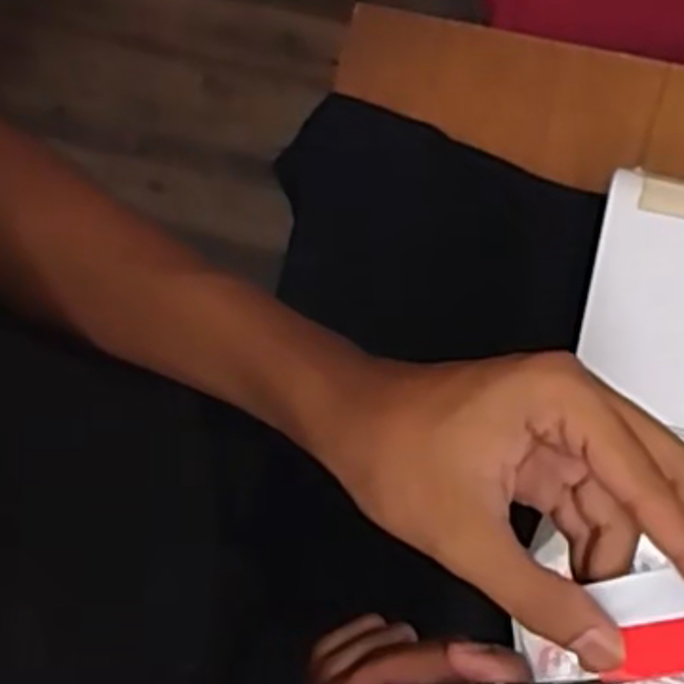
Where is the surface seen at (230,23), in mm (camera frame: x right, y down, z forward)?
(-175, -505, 1700)

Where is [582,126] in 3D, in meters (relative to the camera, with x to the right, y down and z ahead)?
(0.183, -0.165, 0.794)

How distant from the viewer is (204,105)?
66.36 inches

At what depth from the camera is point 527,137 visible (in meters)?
0.804

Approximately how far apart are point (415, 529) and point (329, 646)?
9.4cm

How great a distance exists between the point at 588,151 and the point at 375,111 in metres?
0.165

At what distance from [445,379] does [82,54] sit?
151.2 centimetres

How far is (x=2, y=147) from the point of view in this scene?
0.422m

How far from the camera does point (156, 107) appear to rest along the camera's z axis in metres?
1.700

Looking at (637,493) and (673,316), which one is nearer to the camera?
(637,493)

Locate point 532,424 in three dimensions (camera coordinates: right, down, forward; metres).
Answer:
(0.062, 0.027, 0.342)

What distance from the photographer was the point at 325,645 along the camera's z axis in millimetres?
423

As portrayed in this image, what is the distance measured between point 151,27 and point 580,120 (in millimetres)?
1104

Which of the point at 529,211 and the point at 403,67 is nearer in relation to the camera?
the point at 529,211

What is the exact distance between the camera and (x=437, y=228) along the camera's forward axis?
0.755m

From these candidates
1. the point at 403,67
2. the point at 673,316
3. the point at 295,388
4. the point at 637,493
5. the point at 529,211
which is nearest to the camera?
the point at 637,493

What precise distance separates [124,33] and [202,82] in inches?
6.38

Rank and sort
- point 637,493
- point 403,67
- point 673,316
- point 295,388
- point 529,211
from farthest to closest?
1. point 403,67
2. point 529,211
3. point 673,316
4. point 295,388
5. point 637,493

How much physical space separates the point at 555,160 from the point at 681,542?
518 millimetres

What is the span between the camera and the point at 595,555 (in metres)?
0.366

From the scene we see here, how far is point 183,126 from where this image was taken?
169.1cm

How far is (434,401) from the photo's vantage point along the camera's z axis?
35.7 cm

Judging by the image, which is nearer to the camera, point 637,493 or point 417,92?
point 637,493
